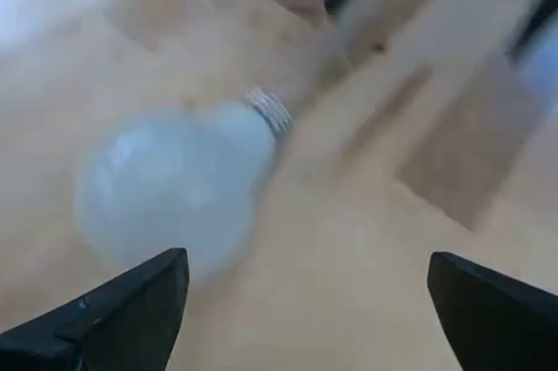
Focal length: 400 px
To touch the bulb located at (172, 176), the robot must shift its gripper 5.3 centimeters left, 0.1 centimeters up and 8.5 centimeters forward.
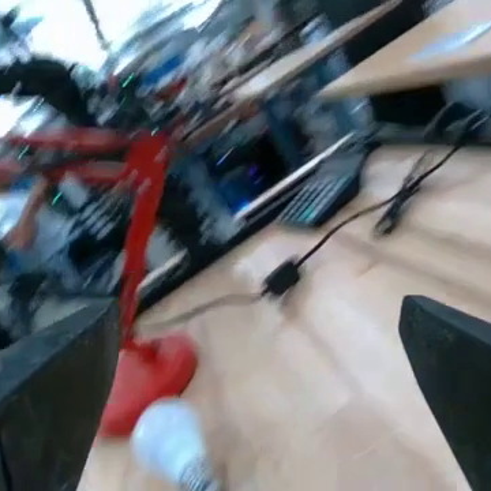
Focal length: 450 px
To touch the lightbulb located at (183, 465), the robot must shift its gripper 4.2 centimeters left, 21.2 centimeters down and 15.4 centimeters forward.
